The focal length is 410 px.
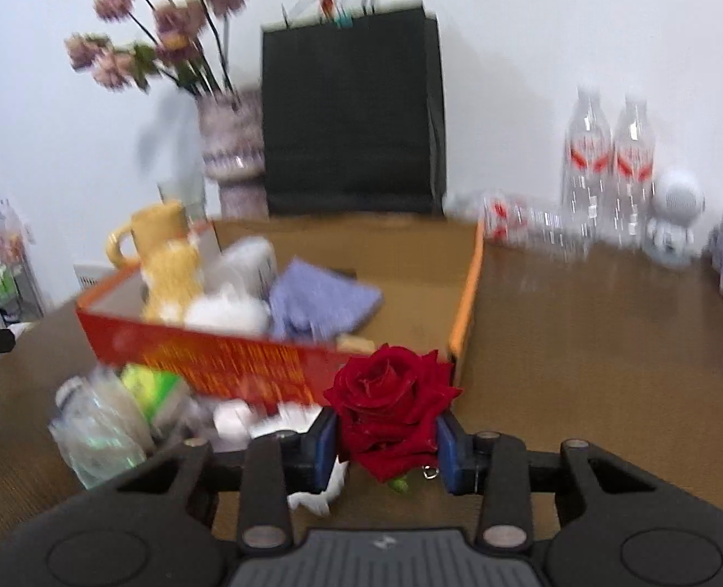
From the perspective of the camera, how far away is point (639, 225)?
1.593 feet

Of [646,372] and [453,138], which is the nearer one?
[646,372]

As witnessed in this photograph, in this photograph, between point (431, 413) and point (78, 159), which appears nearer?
point (431, 413)

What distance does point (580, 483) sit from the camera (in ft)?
0.212

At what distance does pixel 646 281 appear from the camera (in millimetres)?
412

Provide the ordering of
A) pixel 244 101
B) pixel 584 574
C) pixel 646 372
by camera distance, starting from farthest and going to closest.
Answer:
pixel 244 101 → pixel 646 372 → pixel 584 574

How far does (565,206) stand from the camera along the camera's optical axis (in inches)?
21.18

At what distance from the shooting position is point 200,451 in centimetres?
8.4

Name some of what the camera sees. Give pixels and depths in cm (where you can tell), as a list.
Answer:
- red rose (392, 396): 13.1 cm
- white figurine (675, 215): 43.2 cm
- purple cloth (320, 297): 38.2 cm
- green packet (152, 385): 27.1 cm
- crumpled tissue (281, 424)
- clear plastic bag (94, 429)

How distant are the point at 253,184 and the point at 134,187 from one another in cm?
47.7

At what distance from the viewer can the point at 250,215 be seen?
66.2 cm

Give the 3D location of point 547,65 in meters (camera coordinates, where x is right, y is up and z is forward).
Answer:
(0.257, 0.331, 0.475)

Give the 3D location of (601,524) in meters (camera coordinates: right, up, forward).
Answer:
(0.039, -0.037, 0.050)

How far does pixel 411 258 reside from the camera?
16.89 inches

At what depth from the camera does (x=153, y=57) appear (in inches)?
21.32

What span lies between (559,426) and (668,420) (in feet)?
0.294

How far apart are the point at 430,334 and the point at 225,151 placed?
1.487ft

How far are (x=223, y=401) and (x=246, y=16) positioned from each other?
67.2 centimetres
